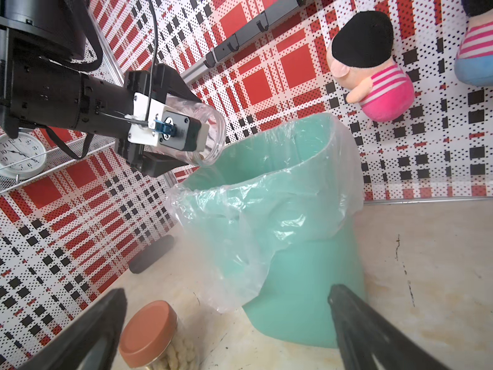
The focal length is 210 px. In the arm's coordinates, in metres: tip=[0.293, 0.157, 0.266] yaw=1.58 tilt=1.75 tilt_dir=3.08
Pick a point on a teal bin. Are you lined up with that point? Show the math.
Teal bin: at (313, 309)
Spot straight below the gripper: below the picture
Gap right in the picture ≈ 0.047 m
Gap up in the picture ≈ 0.129 m
Picture right, in the arm's axes = (cos(yaw), sin(yaw)) = (cos(1.58), sin(1.58)) = (-0.009, 1.000)
Picture up, in the arm's axes = (-sin(yaw), cos(yaw)) = (-1.000, -0.009)
Move = gap right × picture right + gap up × picture up = 0.047 × (-0.009, 1.000) + 0.129 × (-1.000, -0.009) = (-0.129, 0.046) m
Target = tip + move = (0.293, 0.157) + (-0.129, 0.046) = (0.164, 0.203) m
Length of the move = √((-0.129)² + 0.046²) = 0.137 m
Lined up (within 0.02 m)? 0.137 ≥ 0.02, so no
